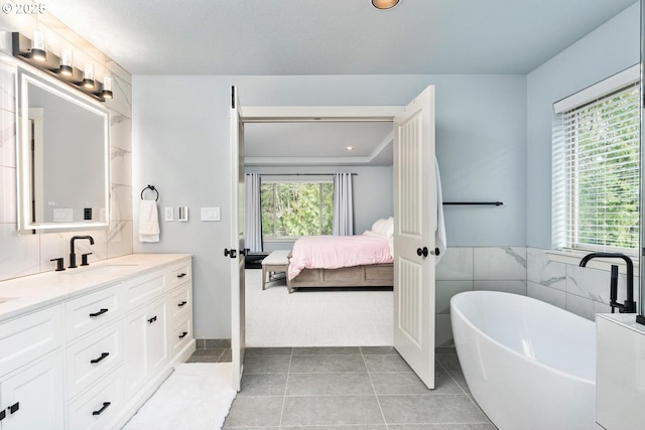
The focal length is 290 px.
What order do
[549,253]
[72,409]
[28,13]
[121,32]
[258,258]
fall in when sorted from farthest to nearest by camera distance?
[258,258]
[549,253]
[121,32]
[28,13]
[72,409]

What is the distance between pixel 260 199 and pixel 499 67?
18.6ft

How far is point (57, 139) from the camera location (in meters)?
1.83

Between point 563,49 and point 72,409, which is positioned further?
point 563,49

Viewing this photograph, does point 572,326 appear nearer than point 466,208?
Yes

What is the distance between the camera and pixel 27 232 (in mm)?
1615

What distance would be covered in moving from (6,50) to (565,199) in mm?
3678

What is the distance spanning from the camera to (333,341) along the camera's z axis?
9.09ft

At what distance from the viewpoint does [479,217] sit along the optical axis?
2609mm

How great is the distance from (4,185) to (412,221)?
2.47 meters

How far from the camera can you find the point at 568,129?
2.26 m

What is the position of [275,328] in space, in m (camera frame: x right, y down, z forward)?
(-0.49, 1.20, 3.10)

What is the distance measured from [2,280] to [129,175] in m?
1.23

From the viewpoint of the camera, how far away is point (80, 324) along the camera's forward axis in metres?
1.38

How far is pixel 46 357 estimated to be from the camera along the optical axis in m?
1.20

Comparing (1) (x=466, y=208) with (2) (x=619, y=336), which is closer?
(2) (x=619, y=336)

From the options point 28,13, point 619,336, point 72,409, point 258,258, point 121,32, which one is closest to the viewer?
point 619,336

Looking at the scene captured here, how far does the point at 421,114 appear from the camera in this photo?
2.09m

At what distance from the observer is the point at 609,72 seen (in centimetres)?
186

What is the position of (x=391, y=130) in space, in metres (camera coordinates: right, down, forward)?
(1.11, -1.37, 4.76)

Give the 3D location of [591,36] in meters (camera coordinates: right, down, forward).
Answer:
(1.78, -1.19, 1.96)

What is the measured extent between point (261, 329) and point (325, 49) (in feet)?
8.73

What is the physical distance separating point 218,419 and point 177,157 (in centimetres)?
201
